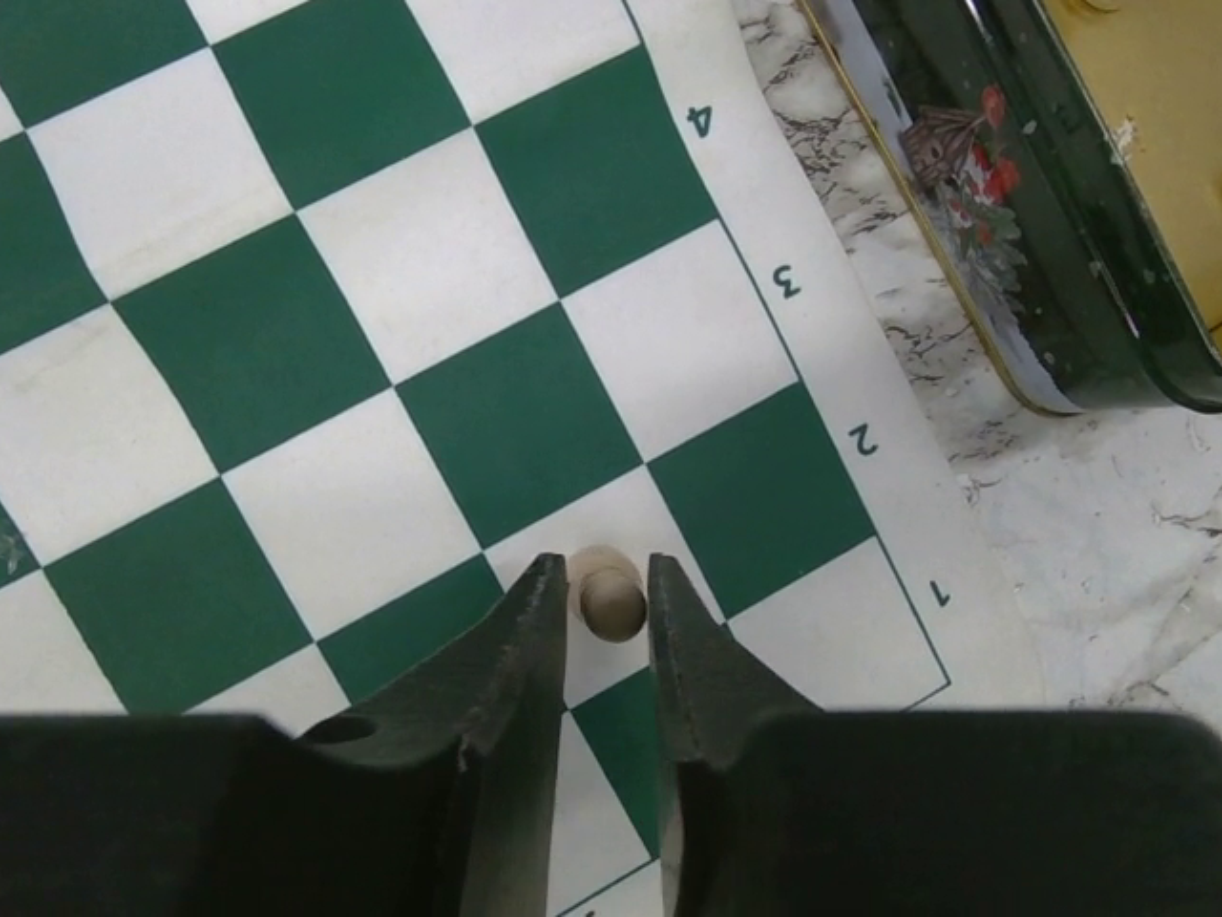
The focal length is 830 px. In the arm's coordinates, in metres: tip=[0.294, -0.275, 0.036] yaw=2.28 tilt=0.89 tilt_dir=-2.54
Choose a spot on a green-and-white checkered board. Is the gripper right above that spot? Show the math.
Green-and-white checkered board: at (321, 325)
Spot straight below the gripper: (605, 571)
Offset right in the picture ≈ -0.054 m
Offset up in the picture ≈ 0.046 m
Picture right, in the arm's axes = (cos(yaw), sin(yaw)) = (cos(2.28), sin(2.28)) = (-0.651, 0.759)
Picture up, in the arm's axes = (-sin(yaw), cos(yaw)) = (-0.759, -0.651)
Move = offset right × picture right + offset up × picture up = -0.054 × (-0.651, 0.759) + 0.046 × (-0.759, -0.651) = (0.000, -0.071) m
Target = tip + move = (0.294, -0.275) + (0.000, -0.071) = (0.294, -0.346) m
Distance to move = √(0.000² + (-0.071)²) = 0.071 m
Lined up (within 0.02 m)? 0.071 ≥ 0.02, so no
